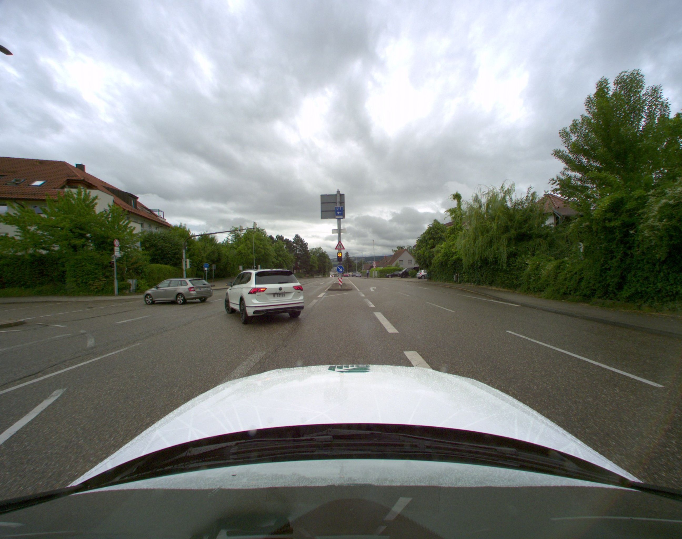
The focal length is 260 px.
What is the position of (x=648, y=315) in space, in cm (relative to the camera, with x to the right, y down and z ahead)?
(867, 134, 731)

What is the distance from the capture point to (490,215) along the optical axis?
1889 centimetres

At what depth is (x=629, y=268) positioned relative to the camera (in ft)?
28.1

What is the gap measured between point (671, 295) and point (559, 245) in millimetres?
9371

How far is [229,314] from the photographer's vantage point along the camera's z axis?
9.63 metres

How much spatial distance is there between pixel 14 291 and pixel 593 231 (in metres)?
35.2

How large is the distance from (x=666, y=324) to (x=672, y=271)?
2186 millimetres

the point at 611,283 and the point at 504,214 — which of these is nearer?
the point at 611,283

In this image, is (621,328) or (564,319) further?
(564,319)

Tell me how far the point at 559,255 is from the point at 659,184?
23.0ft

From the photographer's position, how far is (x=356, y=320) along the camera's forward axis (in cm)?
769

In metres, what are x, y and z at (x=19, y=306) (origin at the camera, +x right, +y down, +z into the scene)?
(-19.26, 2.23, 15.08)

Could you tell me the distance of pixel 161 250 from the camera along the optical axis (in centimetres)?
3127

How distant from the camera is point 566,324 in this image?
6798 mm

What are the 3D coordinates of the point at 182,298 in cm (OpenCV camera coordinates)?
(-909, 164, 1417)

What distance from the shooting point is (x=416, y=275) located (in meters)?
45.9

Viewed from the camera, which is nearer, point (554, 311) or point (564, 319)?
point (564, 319)

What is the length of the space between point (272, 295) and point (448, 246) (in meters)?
22.0

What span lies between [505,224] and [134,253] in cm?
2953

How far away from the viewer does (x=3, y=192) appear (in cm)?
2403

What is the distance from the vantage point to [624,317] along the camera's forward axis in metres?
7.33

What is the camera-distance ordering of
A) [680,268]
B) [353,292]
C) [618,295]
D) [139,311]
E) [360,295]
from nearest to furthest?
[680,268] → [618,295] → [139,311] → [360,295] → [353,292]

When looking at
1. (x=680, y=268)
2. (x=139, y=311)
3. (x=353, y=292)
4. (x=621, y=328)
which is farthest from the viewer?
(x=353, y=292)
